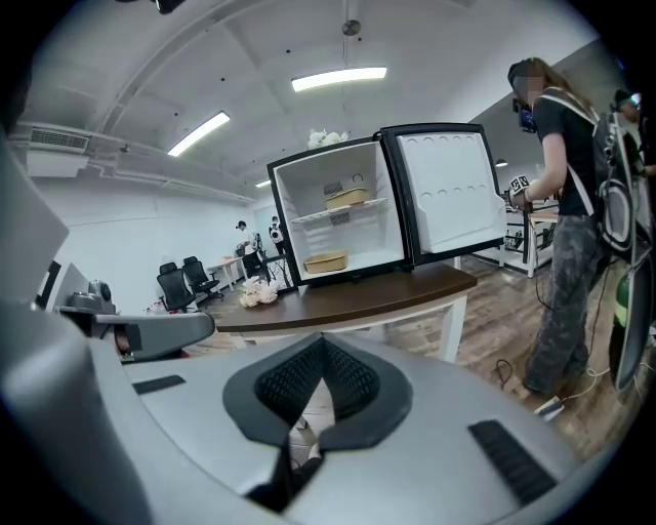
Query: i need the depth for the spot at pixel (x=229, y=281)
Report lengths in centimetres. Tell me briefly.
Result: 371 centimetres.
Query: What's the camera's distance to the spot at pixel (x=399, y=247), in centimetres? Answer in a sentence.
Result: It's about 53 centimetres away.
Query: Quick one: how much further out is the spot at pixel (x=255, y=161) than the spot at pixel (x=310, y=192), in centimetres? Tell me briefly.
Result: Roughly 357 centimetres farther from the camera.
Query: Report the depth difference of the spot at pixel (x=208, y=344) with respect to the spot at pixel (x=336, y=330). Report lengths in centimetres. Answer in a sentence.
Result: The spot at pixel (x=208, y=344) is farther by 117 centimetres.
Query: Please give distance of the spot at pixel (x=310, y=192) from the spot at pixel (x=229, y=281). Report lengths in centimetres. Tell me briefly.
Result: 403 centimetres
